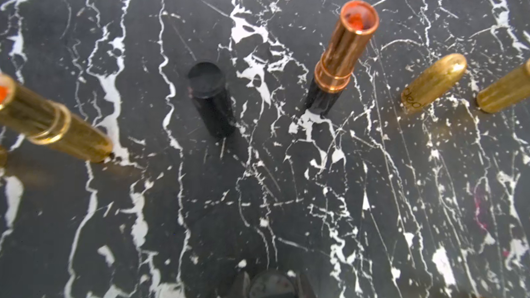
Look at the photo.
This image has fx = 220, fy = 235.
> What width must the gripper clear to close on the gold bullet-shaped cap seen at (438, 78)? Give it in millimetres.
18 millimetres
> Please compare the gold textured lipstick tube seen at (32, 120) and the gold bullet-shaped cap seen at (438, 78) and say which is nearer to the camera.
The gold textured lipstick tube, I think.
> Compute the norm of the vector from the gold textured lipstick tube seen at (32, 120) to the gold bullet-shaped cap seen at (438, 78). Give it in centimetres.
Best guess: 20.6 centimetres.
